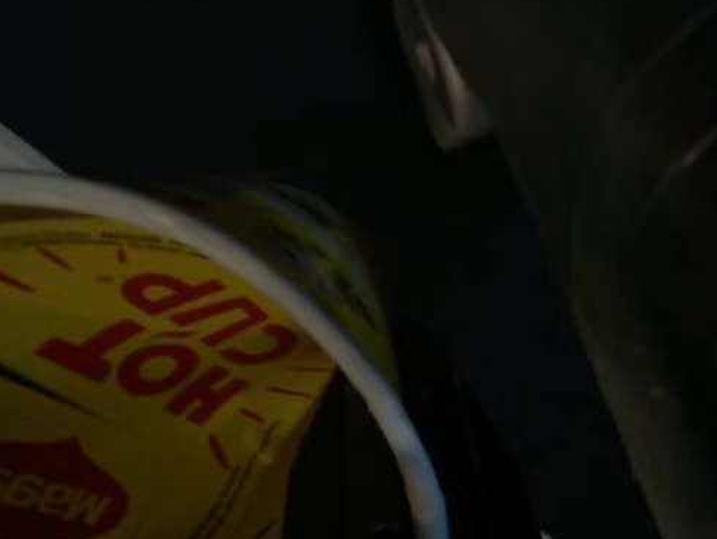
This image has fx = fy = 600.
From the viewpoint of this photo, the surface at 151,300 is 9.7 centimeters away.
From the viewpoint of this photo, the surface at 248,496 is 12.1 centimeters away.
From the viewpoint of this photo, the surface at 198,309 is 10.5 centimeters away.
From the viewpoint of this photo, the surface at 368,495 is 6.7 centimeters away.
